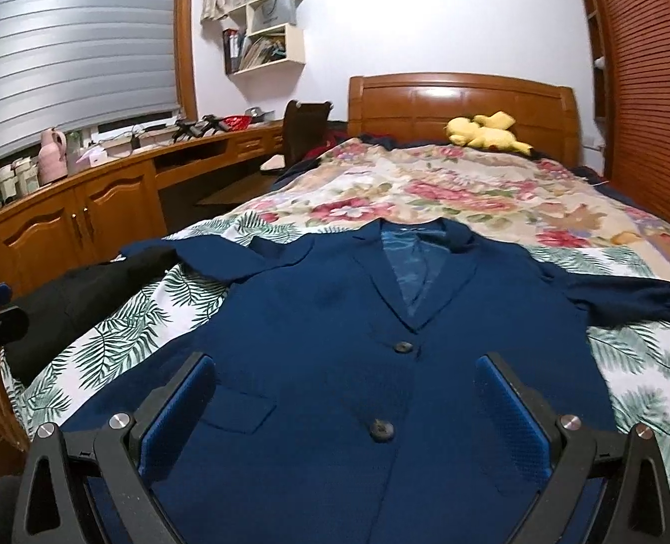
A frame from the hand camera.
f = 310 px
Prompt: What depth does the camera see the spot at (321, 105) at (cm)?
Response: Around 143.5 centimeters.

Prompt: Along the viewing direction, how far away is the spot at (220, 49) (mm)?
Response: Roughly 1667 millimeters from the viewpoint.

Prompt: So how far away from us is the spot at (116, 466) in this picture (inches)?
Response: 1.9 inches from the camera.

